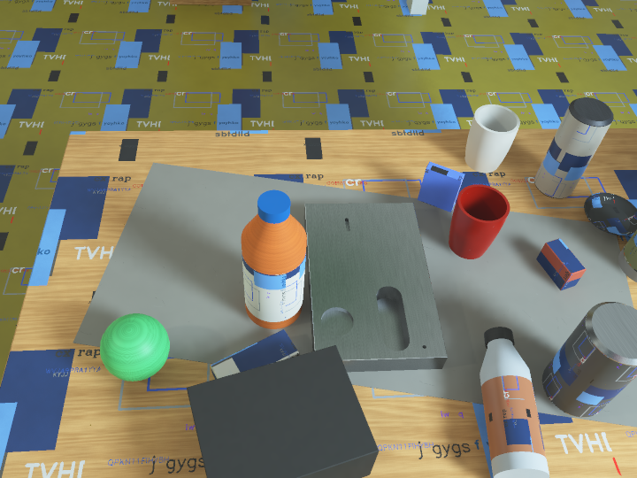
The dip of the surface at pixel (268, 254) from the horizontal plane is 61°.
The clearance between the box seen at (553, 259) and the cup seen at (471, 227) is 6 centimeters.
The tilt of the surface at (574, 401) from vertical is 0°.
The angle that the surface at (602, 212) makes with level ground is 0°.
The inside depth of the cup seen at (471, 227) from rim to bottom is 7 centimeters.
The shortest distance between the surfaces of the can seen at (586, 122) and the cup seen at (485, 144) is 5 centimeters.
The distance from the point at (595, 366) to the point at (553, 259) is 19 centimeters.
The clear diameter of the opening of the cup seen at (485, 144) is 5 centimeters.
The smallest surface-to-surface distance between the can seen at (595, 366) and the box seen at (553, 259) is 9 centimeters.
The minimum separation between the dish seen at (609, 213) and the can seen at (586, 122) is 2 centimeters.
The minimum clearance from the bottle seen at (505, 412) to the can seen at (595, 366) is 2 centimeters.
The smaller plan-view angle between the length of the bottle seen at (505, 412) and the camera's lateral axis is 87°.
